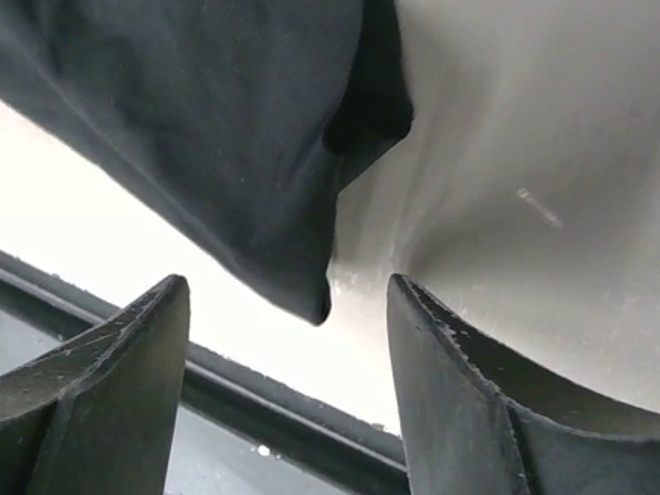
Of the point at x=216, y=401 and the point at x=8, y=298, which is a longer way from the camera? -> The point at x=8, y=298.
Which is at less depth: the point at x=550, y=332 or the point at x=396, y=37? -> The point at x=396, y=37.
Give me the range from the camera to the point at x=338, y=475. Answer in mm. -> 220 mm.
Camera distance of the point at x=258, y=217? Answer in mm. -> 156 mm.
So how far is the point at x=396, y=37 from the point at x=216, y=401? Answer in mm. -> 171 mm.
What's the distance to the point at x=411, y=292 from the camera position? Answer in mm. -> 129 mm.
